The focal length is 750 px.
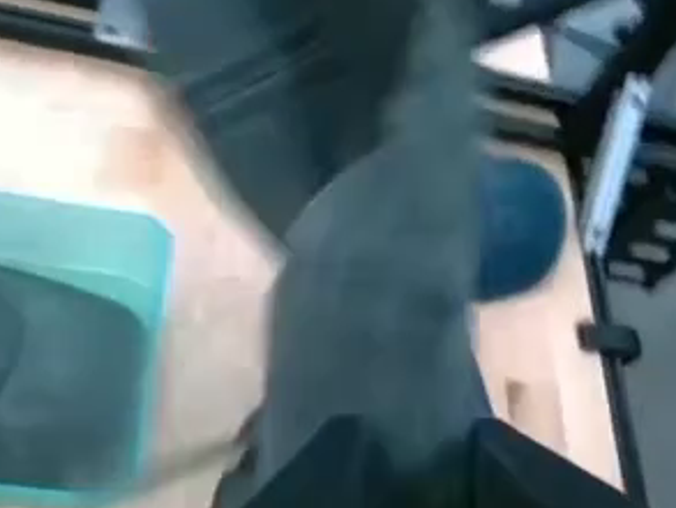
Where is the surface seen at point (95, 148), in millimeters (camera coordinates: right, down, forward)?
(-190, -81, 593)

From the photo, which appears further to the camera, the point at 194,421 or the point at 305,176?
the point at 194,421

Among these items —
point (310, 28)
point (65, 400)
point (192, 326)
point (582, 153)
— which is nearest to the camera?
point (310, 28)

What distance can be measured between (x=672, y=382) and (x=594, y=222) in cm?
125.0

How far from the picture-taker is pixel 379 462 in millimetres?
99

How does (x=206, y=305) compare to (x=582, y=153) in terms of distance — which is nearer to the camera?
(x=206, y=305)

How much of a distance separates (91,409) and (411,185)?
1.207 feet

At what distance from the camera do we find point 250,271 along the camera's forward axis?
0.57 m

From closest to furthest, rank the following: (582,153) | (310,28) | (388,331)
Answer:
(388,331), (310,28), (582,153)

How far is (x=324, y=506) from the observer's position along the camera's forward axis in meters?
0.07

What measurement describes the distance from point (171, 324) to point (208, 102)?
0.40 m

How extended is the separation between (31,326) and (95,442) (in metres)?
0.08

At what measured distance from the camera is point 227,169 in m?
0.15

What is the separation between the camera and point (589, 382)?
0.61 meters

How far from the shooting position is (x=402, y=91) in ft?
0.38

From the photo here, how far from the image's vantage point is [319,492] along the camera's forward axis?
78mm

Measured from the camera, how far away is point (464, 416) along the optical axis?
0.10m

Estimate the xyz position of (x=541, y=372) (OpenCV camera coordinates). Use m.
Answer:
(0.164, 0.096, 0.598)

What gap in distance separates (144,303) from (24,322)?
0.07 m

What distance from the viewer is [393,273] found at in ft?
0.34

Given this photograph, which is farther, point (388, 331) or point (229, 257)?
point (229, 257)

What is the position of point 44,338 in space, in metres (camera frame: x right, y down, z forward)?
(-0.171, 0.049, 0.432)

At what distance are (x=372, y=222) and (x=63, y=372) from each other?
365 mm
